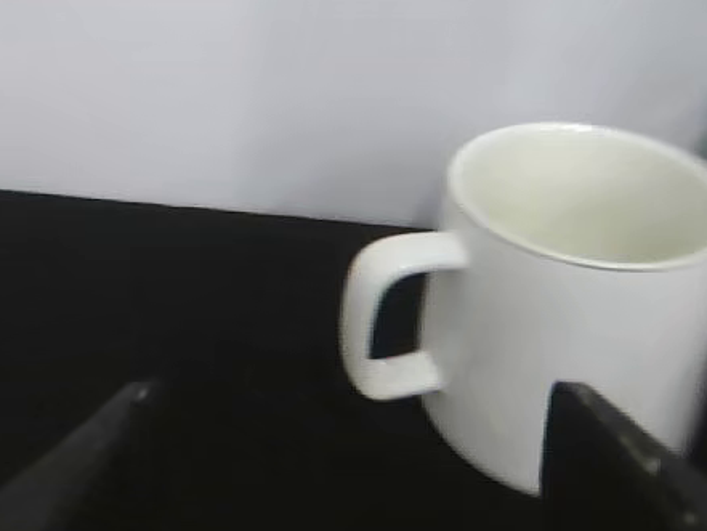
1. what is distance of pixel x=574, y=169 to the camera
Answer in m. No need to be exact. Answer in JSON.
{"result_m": 0.25}
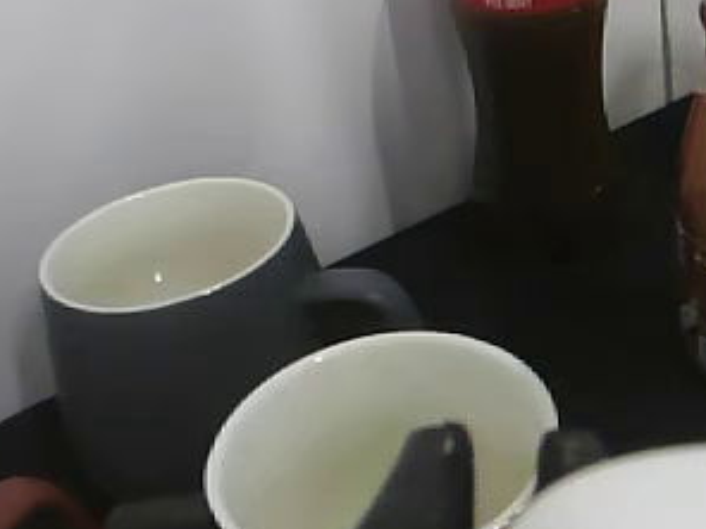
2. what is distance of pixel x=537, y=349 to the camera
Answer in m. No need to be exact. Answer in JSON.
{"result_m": 0.42}
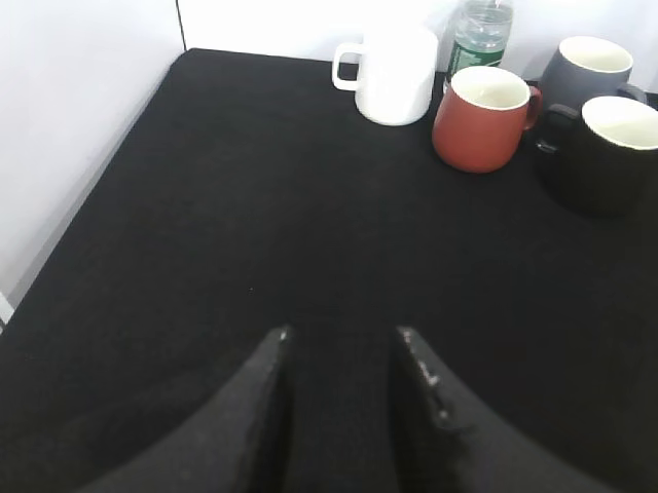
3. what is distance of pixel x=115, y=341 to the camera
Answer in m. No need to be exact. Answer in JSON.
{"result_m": 0.37}
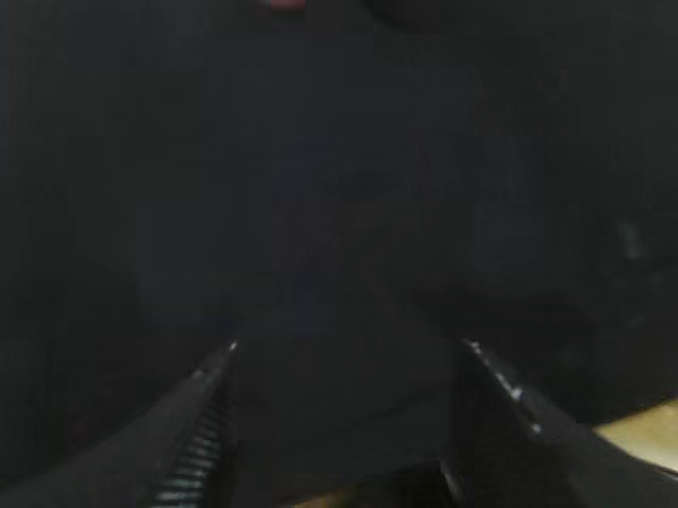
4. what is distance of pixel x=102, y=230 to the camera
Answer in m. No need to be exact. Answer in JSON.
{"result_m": 0.35}
